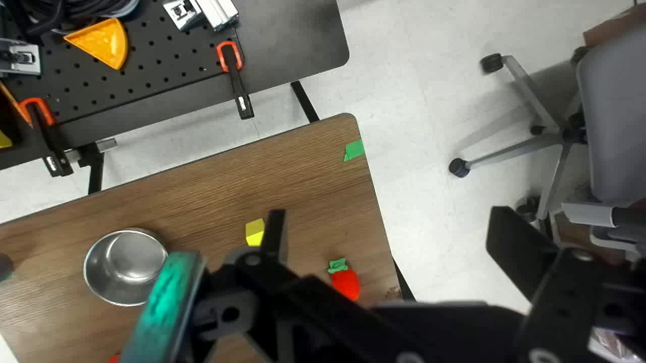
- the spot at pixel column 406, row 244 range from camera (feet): 4.9
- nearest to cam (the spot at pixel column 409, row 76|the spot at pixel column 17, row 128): spot at pixel column 17, row 128
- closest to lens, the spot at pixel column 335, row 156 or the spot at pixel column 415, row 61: spot at pixel column 335, row 156
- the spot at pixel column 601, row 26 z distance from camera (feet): 4.4
